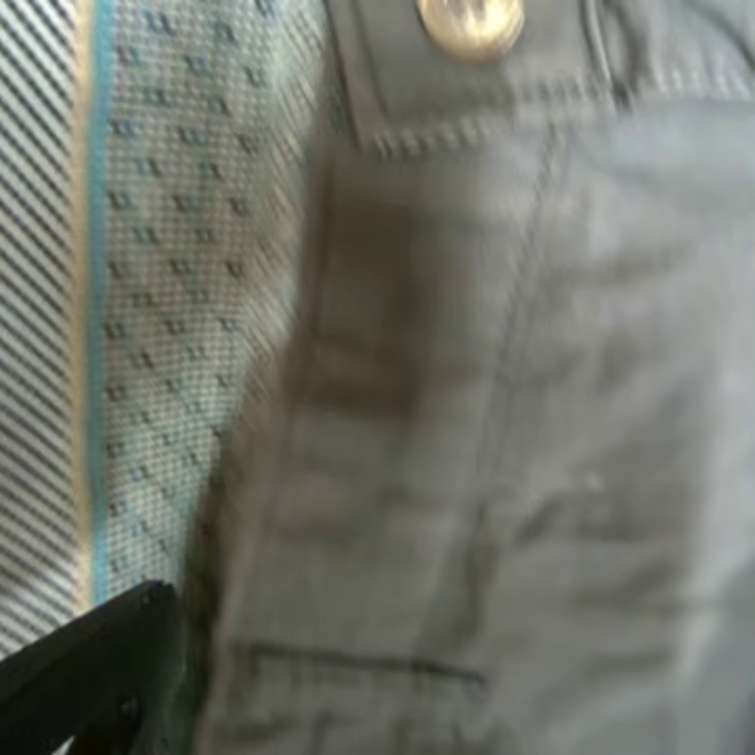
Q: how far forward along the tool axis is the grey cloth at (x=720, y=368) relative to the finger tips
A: 0.051 m
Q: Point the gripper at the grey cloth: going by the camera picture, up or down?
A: up
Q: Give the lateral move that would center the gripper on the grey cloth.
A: 0.048 m to the right
